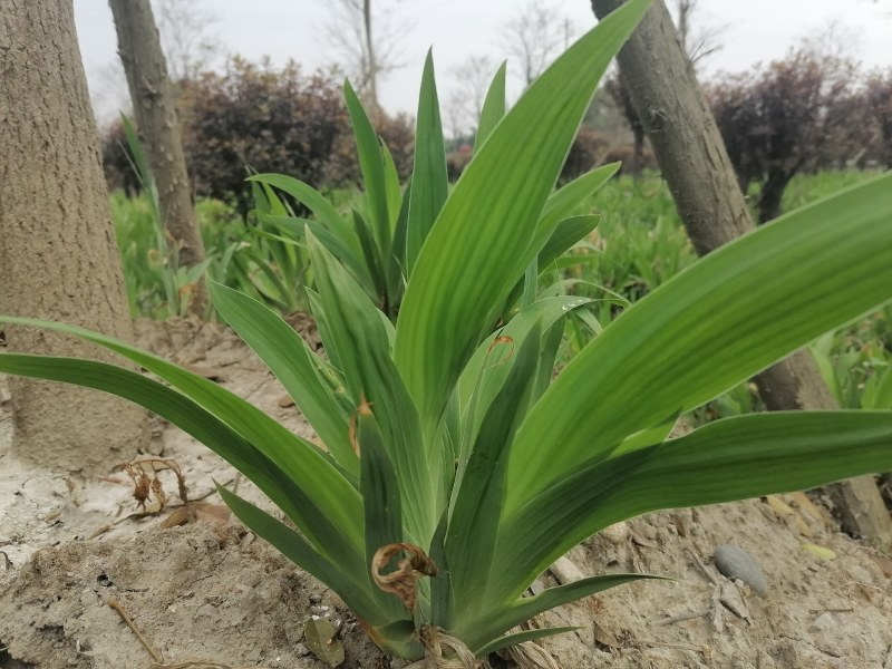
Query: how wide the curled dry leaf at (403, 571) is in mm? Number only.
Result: 33
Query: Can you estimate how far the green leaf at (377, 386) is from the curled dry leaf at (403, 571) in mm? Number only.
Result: 96
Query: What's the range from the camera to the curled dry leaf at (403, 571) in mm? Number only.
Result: 405
